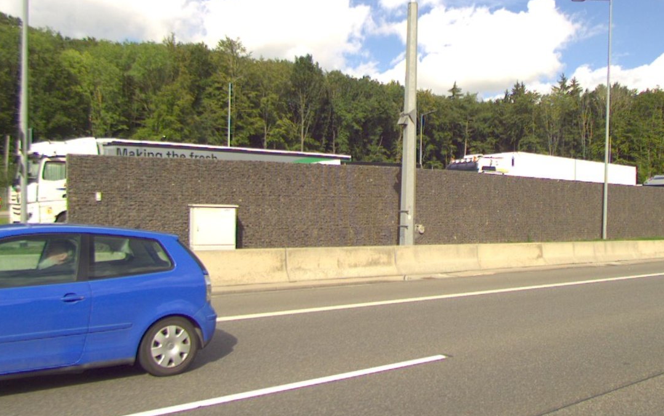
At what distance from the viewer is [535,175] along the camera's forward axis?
26.8 meters

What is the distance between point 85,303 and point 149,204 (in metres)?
12.8

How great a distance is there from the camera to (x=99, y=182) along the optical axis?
17381mm

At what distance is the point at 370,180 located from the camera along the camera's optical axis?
69.2 ft

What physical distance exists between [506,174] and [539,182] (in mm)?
2426

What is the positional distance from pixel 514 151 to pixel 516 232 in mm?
6955

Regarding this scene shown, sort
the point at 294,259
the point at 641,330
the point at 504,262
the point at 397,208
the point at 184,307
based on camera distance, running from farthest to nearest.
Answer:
the point at 397,208 > the point at 504,262 > the point at 294,259 > the point at 641,330 > the point at 184,307

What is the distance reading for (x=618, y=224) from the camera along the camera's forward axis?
31071mm

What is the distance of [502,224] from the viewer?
25369 mm

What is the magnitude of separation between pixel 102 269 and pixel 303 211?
1415cm

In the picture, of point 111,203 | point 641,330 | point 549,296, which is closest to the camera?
point 641,330

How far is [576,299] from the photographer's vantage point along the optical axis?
11.6m

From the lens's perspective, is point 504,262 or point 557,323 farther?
point 504,262

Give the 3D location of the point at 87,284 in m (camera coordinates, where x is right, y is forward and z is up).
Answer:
(-2.15, 5.56, -0.65)

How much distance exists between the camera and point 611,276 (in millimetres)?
16832

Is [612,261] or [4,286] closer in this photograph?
[4,286]

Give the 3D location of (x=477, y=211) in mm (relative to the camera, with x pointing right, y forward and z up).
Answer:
(5903, 24430, -153)

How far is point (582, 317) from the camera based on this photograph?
30.9ft

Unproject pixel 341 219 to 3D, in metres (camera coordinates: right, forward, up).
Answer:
(0.36, 20.47, -0.39)

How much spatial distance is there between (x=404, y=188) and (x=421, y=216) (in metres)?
3.61

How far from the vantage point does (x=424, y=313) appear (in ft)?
32.2

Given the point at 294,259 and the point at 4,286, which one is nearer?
the point at 4,286

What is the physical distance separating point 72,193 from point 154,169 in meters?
2.22
